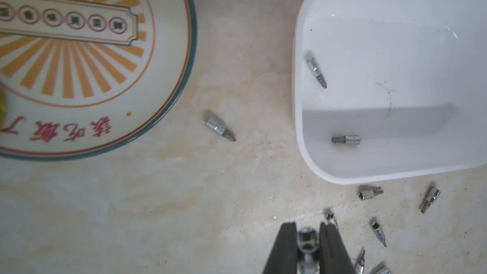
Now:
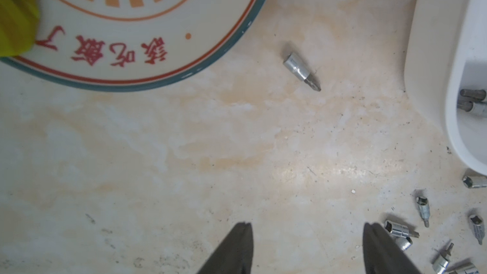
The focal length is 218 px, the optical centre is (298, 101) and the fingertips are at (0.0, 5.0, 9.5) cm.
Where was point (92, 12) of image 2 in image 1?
[51, 103]
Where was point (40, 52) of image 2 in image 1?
[3, 137]
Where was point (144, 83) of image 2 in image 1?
[91, 151]
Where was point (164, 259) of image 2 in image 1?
out of view
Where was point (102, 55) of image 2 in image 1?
[56, 134]
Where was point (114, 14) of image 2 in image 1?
[69, 103]
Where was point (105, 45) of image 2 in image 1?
[59, 126]
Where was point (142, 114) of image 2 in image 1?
[88, 176]
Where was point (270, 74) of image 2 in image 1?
[196, 133]
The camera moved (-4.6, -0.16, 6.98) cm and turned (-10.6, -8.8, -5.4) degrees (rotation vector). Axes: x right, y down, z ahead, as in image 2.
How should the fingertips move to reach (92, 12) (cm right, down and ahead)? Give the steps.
Match in image 1: (51, 103)
Lens distortion: small, but non-square pixels can throw off triangulation
Depth by eye ≈ 12.8 cm
Right of the camera ≈ -12.2 cm
Down from the camera ≈ -4.9 cm
Offset = (right, down, depth) - fingertips = (-12.2, -4.9, 12.8) - (0.0, 5.0, 9.5) = (-12.2, -9.9, 3.3) cm
Between the fingers? no
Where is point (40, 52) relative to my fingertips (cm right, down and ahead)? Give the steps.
Match in image 1: (3, 137)
Lens distortion: small
Corrected for the turn = (3, 137) rotated by (10.6, 8.8, 5.4) degrees = (82, 72)
Shift in x = 82 - 40 = 42 px
Pixels from centre = 82 - 298 = -216 px
Depth = (focal length × move right - pixels from centre × move ahead) / shift = (218 × (-4.6) - (-216) × 6.98) / 42 = (-1002.8 - (-1507.68)) / 42 = 504.88 / 42 = 12.0 cm
Right of the camera = (x - centre x) × depth / focal length = (40 - 298) × 12.0 / 218 = -14.2 cm
Down from the camera = (y - centre y) × depth / focal length = (52 - 101) × 12.0 / 218 = -2.7 cm
Offset = (right, down, depth) - fingertips = (-14.2, -2.7, 12.0) - (0.0, 5.0, 9.5) = (-14.2, -7.7, 2.5) cm
Between the fingers? no
